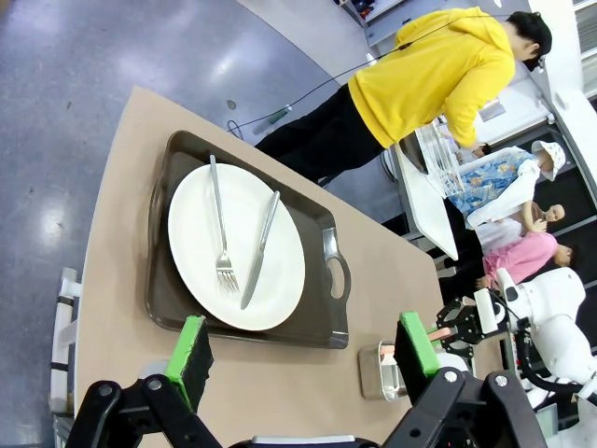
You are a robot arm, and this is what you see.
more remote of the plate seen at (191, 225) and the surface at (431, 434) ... The plate seen at (191, 225).
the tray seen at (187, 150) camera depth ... 19.0 inches.
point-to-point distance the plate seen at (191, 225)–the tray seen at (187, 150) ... 4.9 inches.
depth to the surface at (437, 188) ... 70.0 inches.
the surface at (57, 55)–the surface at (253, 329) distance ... 57.9 inches.
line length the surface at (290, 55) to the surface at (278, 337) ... 110.9 inches.
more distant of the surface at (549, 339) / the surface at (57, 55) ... The surface at (57, 55).
